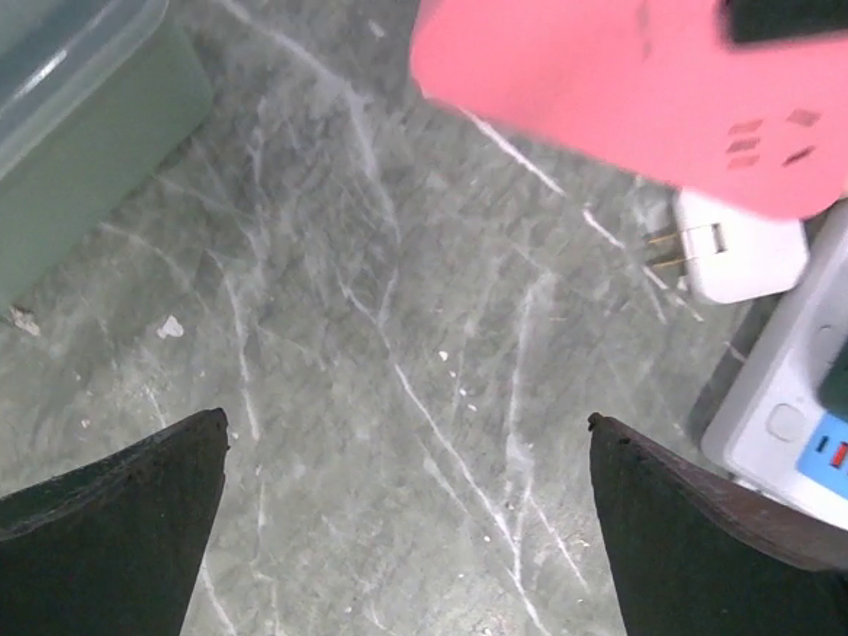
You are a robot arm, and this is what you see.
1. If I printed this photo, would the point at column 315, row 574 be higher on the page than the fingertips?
no
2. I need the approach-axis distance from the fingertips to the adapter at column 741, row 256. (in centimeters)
around 14.5 cm
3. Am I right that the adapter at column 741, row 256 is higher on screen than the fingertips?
yes
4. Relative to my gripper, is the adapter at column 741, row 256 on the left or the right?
right
